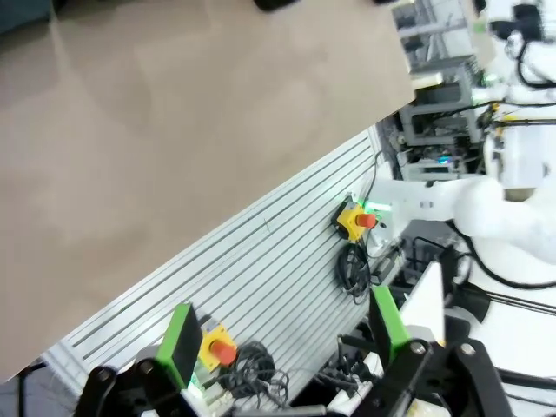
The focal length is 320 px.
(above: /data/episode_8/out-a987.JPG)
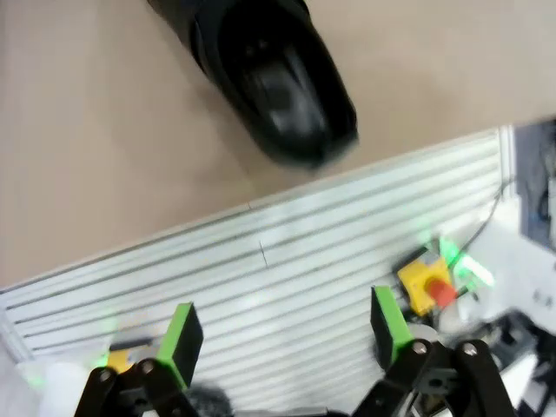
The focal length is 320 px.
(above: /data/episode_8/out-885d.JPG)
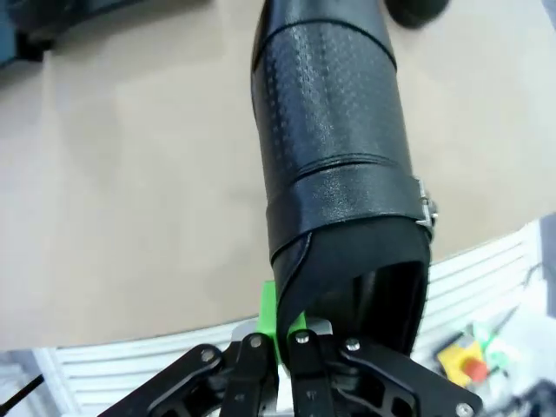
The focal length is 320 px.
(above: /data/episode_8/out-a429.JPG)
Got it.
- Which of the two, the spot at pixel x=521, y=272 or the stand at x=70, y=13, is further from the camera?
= spot at pixel x=521, y=272
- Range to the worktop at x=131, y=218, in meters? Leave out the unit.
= 0.31
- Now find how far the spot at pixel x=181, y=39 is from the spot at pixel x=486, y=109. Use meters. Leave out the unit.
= 0.41
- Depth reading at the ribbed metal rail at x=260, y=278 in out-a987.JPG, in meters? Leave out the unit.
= 0.70
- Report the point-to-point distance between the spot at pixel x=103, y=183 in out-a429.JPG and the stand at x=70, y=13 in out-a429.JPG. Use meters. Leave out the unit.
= 0.19
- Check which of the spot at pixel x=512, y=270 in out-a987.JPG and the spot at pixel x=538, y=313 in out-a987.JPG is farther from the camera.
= spot at pixel x=512, y=270 in out-a987.JPG
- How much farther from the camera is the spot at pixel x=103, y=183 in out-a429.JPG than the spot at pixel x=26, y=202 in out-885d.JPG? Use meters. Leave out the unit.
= 0.08
